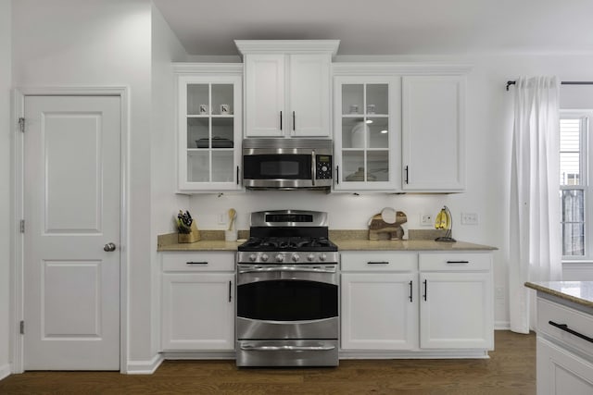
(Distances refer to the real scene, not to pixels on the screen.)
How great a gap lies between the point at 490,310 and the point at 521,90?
2.11 meters

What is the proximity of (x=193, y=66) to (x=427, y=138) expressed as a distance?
2118 mm

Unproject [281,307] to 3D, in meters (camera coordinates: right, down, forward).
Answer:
(-0.12, 0.83, 2.43)

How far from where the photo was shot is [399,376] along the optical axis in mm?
2318

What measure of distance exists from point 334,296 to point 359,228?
0.91m

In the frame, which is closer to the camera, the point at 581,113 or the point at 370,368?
the point at 370,368

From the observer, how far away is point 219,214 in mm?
3158

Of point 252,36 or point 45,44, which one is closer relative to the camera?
point 45,44

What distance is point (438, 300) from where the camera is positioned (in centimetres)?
250

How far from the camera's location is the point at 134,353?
235 centimetres

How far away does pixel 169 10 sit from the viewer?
252cm

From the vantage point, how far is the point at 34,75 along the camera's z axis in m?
2.40

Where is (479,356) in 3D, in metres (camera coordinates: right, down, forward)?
(1.46, 1.27, 2.57)

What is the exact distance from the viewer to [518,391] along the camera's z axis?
213 centimetres

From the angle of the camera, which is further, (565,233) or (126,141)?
(565,233)

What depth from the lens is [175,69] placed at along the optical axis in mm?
2771

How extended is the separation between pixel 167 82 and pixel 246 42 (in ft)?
2.45

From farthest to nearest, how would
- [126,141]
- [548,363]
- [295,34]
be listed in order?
1. [295,34]
2. [126,141]
3. [548,363]

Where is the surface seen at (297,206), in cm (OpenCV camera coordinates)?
(1, 9, 315)

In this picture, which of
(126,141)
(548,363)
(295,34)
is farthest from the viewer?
(295,34)

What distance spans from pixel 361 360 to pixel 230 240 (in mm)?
1531

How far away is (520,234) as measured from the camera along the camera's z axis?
10.0ft

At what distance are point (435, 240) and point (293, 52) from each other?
2127 mm
